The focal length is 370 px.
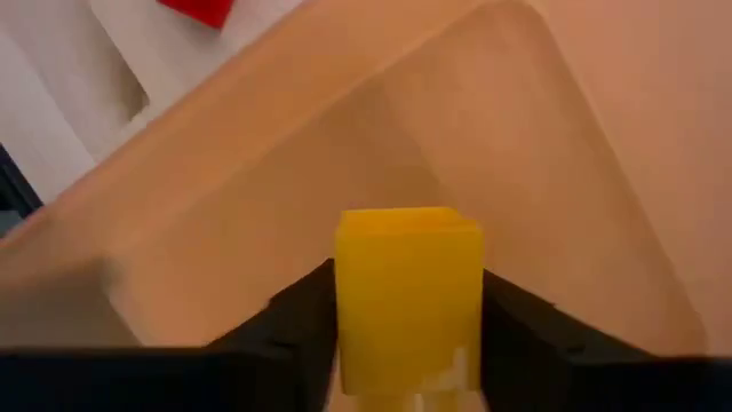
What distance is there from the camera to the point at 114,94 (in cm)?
17.6

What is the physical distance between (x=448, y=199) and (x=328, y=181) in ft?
0.170

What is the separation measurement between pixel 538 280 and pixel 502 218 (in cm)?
3.1

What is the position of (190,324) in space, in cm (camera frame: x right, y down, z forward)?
(-9.2, 6.1, 19.5)

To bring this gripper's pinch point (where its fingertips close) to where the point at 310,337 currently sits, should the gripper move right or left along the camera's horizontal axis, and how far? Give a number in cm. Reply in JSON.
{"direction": "left", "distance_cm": 2.0}

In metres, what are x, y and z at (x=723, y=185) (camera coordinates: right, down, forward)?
(0.132, -0.008, 0.135)

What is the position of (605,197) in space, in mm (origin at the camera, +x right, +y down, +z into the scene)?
(93, -4, 142)

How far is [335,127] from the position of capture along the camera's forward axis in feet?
0.513

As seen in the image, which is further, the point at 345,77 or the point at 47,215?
the point at 47,215

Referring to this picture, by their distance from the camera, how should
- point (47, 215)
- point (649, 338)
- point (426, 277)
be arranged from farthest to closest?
point (47, 215)
point (649, 338)
point (426, 277)

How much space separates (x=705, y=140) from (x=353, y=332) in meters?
0.146

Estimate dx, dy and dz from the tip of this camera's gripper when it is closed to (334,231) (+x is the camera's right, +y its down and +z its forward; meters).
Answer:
(-0.024, -0.008, 0.057)

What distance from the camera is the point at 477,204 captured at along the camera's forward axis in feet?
0.497

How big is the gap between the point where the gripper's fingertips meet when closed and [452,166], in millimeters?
60

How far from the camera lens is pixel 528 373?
2.63 inches

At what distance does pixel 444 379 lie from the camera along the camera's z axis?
8.1 cm

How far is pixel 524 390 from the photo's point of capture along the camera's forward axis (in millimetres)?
69

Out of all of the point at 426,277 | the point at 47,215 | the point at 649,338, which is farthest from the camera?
the point at 47,215

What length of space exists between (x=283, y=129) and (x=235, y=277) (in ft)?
0.252

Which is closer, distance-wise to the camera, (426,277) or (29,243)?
(426,277)

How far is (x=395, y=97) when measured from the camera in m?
0.149

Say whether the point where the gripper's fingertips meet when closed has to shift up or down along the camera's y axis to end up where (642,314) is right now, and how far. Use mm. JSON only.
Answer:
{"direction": "down", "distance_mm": 24}

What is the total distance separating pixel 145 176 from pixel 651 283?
9.02 inches

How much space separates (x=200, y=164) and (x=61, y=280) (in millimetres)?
88

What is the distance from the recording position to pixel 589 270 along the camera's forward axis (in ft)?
0.487

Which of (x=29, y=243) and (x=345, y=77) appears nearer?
(x=345, y=77)

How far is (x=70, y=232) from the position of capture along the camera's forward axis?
0.656ft
